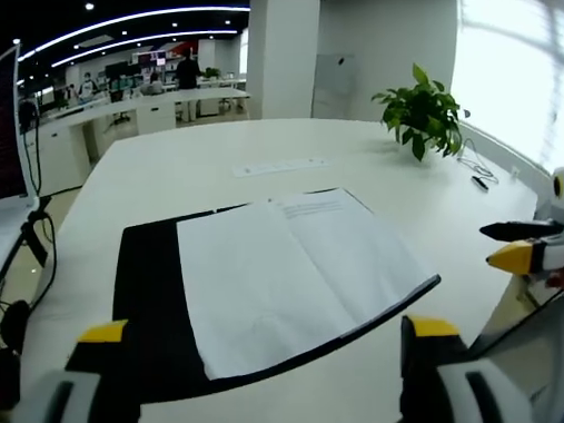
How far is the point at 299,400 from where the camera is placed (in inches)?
7.12

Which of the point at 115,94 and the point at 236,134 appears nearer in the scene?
the point at 236,134

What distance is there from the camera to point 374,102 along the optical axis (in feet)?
8.55

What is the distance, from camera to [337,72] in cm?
291.4

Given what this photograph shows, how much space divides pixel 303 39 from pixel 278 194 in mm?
2809

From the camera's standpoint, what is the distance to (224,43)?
5429 mm

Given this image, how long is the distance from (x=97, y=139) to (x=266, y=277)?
10.810 ft

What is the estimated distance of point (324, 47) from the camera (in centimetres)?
305.7

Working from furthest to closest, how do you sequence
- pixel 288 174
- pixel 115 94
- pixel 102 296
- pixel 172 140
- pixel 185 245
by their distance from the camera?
pixel 115 94 > pixel 172 140 > pixel 288 174 > pixel 185 245 > pixel 102 296

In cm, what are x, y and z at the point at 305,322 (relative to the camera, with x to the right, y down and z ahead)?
(2.9, 13.1, 25.6)

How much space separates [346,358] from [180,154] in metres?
0.71

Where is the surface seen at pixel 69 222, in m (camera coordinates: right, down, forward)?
(-0.481, 0.021, 0.370)

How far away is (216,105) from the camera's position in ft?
14.49

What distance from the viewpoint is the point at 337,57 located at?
110.78 inches

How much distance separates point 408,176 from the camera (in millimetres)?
678

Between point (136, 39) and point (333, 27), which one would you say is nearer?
point (333, 27)

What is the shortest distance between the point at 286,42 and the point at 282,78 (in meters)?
0.48

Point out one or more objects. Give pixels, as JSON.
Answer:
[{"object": "glaring window", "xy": [515, 72]}]
